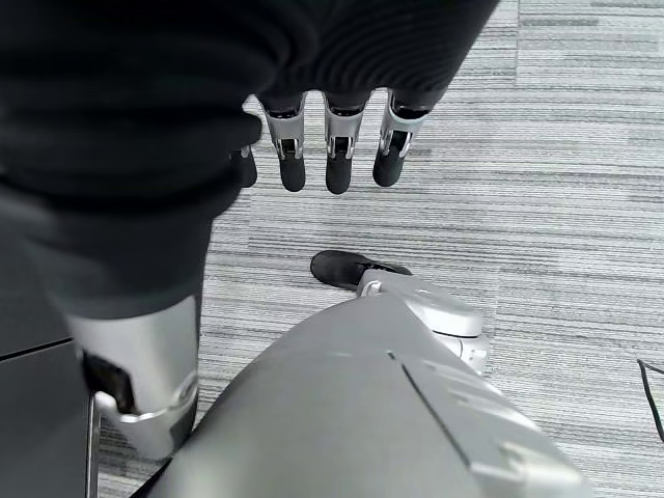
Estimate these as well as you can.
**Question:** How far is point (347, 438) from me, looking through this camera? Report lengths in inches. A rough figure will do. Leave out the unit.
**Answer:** 3

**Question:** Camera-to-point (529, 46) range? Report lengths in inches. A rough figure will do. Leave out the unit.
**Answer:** 21

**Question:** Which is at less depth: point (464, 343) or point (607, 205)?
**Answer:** point (464, 343)

